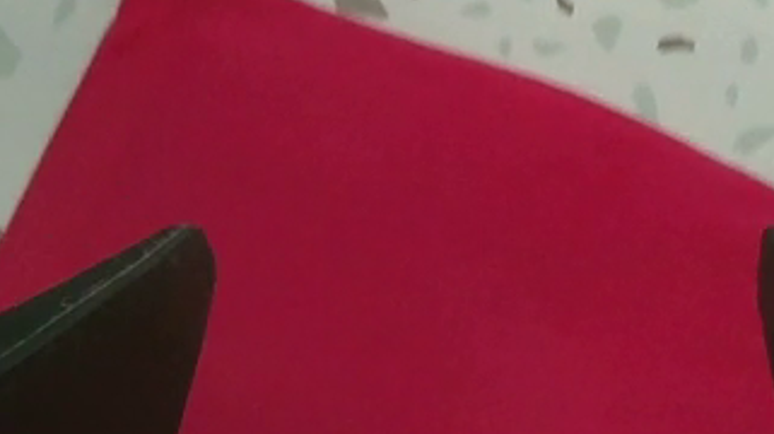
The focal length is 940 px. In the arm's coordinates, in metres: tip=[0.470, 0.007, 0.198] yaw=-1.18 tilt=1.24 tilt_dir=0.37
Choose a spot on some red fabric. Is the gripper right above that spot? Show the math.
Red fabric: at (481, 427)
Spot straight below the gripper: (474, 374)
Offset right in the image ≈ 0.002 m
Offset up in the image ≈ -0.016 m
Image right, in the arm's axes = (cos(yaw), sin(yaw)) = (cos(-1.18), sin(-1.18)) = (0.381, -0.925)
Image up, in the arm's axes = (-sin(yaw), cos(yaw)) = (0.925, 0.381)
Move = offset right * image right + offset up * image up = 0.002 * (0.381, -0.925) + (-0.016) * (0.925, 0.381) = (-0.014, -0.008) m
Goal = tip + move = (0.470, 0.007) + (-0.014, -0.008) = (0.456, -0.001) m
Length of the move = sqrt((-0.014)^2 + (-0.008)^2) = 0.016 m
Lined up (within 0.02 m)? 0.016 < 0.02, so yes
